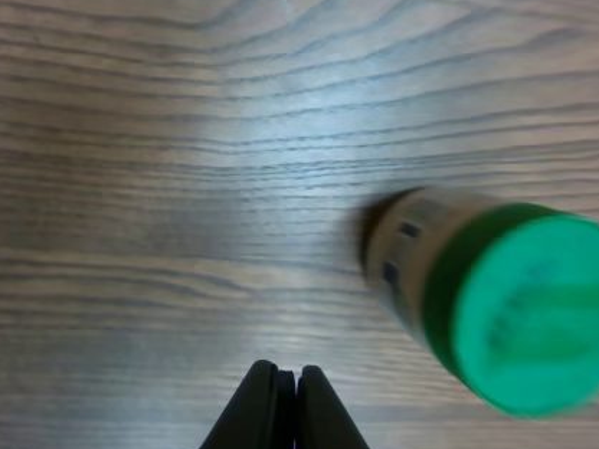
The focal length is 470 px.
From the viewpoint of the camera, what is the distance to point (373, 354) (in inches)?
9.10

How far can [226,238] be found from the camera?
20.7 centimetres

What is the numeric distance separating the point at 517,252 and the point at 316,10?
0.129 metres

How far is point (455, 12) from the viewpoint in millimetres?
210

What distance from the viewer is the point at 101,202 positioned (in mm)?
194

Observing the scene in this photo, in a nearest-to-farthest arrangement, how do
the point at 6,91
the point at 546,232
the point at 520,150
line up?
the point at 546,232 < the point at 6,91 < the point at 520,150

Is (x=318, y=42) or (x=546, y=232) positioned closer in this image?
(x=546, y=232)

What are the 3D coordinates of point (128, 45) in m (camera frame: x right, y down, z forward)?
(-0.069, -0.072, 0.186)

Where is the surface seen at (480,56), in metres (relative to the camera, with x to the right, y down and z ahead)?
(0.083, -0.077, 0.216)

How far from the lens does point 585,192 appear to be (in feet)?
0.784

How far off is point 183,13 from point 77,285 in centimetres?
12.2

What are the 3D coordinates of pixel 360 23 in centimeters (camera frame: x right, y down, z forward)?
(2.6, -8.7, 20.3)

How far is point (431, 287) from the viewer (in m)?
0.153

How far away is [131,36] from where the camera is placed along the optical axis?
18.5cm

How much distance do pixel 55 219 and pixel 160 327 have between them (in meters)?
0.064

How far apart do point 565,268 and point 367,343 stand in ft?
0.354

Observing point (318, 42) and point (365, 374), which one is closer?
point (318, 42)

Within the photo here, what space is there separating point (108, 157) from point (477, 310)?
5.95 inches

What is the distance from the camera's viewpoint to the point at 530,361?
0.147 m

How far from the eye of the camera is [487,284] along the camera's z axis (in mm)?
140

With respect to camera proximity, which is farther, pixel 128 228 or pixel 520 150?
pixel 520 150

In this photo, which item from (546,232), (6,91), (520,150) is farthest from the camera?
(520,150)

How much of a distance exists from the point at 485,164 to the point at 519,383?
0.113 meters
